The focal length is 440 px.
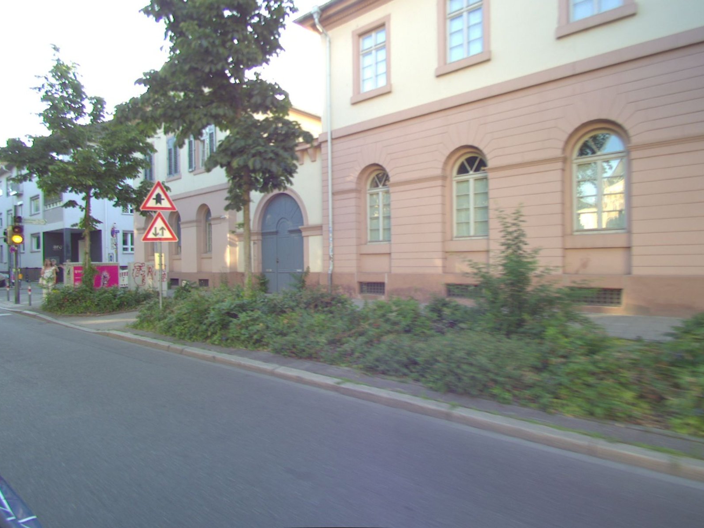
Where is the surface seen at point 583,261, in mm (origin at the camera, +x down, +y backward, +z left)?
(-51, -10137, -5265)

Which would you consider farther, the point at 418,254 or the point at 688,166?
the point at 418,254

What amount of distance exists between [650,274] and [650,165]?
2.16m

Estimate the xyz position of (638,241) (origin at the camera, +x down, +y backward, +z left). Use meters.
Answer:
(-0.46, -9.28, -5.93)

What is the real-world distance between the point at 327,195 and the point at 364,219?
5.39 feet

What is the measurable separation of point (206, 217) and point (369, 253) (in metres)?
10.0

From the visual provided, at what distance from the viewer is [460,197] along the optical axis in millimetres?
12322

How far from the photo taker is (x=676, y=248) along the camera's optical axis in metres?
8.89

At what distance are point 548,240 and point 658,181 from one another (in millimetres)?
2346

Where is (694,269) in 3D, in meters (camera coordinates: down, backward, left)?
(0.12, -8.71, -6.63)

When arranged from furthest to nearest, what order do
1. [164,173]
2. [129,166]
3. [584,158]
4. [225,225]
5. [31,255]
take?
[31,255], [164,173], [225,225], [129,166], [584,158]

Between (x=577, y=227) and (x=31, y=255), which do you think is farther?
(x=31, y=255)

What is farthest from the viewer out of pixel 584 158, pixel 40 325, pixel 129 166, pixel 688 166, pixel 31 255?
pixel 31 255

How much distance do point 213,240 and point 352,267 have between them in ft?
26.5

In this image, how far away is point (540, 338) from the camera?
618 centimetres

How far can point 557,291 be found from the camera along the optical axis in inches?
239

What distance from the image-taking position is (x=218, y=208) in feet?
62.3

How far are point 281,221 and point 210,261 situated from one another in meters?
4.72

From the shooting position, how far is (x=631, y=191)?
9575 millimetres

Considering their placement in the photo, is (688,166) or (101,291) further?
(101,291)

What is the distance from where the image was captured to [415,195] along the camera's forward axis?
1263cm

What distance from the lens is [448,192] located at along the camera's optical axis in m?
12.3

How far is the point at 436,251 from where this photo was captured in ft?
40.2
